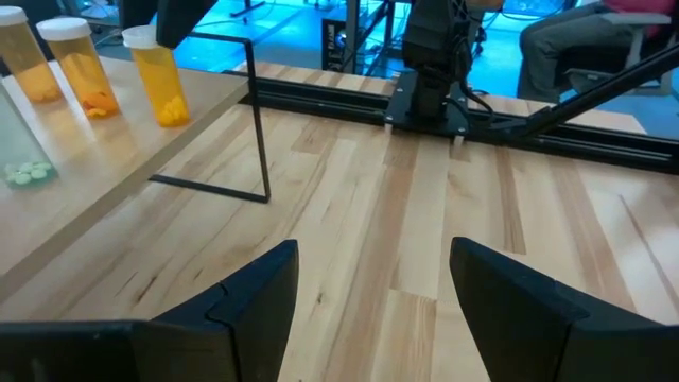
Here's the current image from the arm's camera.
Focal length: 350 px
After the wrist spins the camera 360 degrees about its viewing axis, where does the cap at (138, 35) appear, right or left?
left
If the camera pans left, does the cap at (138, 35) leave the frame earlier or later than whatever is at the centre right now?
later
